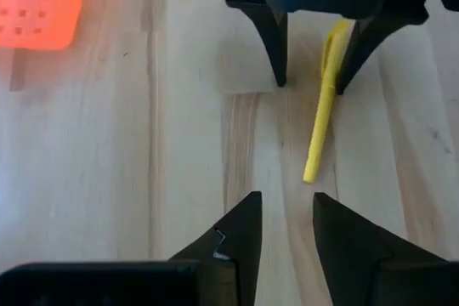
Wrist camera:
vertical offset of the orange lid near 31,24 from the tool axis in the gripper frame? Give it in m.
up by 0.083 m
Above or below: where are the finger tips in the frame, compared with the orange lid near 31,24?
below
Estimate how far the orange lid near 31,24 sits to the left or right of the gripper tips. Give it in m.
left by 0.225 m
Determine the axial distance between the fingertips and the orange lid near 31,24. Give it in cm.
18.0 cm
